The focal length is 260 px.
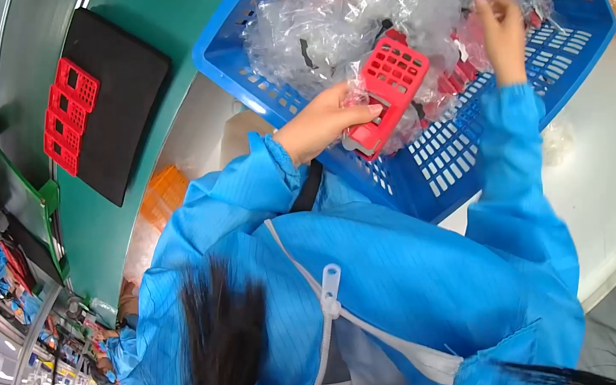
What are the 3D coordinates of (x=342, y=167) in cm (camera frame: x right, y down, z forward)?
(5.5, -4.0, 41.1)

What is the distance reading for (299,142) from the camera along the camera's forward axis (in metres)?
0.270

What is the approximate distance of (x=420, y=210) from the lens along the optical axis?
0.456m

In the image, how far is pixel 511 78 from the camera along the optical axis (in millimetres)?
215

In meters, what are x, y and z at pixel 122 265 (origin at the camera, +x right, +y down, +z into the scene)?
(-0.615, 0.244, 0.685)

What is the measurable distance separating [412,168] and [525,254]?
1.349ft

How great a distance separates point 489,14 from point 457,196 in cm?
29.2

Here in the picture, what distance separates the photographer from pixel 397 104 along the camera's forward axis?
0.827ft

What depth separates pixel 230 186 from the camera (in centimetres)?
26.5

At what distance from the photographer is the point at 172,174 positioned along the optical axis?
49.16 inches

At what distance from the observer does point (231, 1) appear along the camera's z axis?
25.4 cm

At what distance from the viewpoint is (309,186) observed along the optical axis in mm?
380

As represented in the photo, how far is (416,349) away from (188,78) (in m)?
0.440

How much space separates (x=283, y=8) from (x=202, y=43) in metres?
0.145

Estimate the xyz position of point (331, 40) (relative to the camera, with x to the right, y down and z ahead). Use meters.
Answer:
(0.039, -0.256, 0.388)

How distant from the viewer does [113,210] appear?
20.22 inches

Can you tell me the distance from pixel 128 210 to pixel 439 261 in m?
0.636

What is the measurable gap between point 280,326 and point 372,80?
245 millimetres
